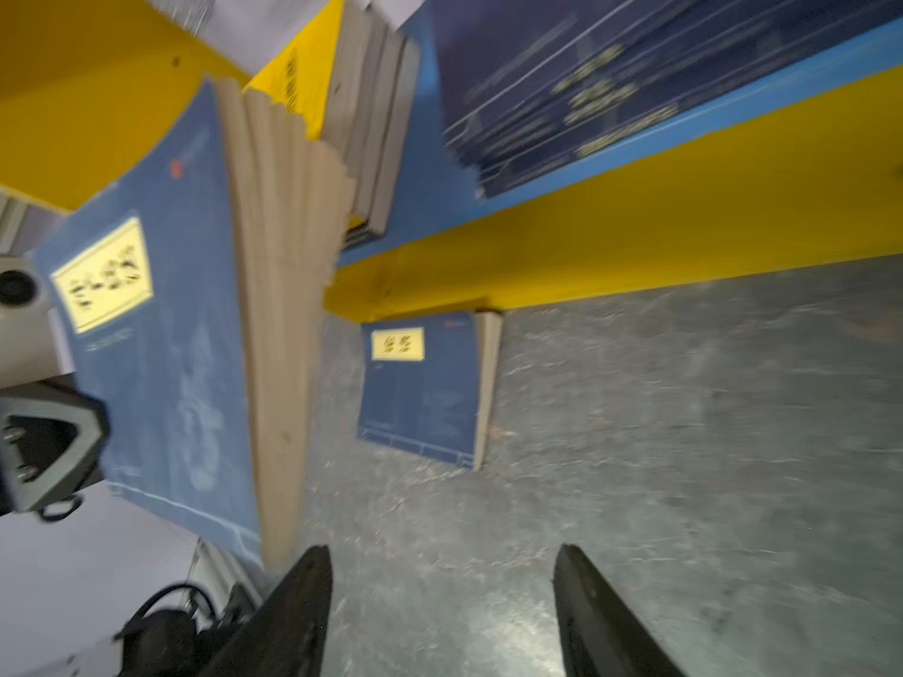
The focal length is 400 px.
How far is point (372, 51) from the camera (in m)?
0.28
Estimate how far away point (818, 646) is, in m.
0.19
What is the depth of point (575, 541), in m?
0.27
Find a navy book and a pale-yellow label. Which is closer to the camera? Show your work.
Navy book: pixel (429, 358), depth ~ 39.5 cm
Pale-yellow label: pixel (102, 284), depth ~ 18.0 cm
Depths: 18.0 < 39.5
Answer: pale-yellow label
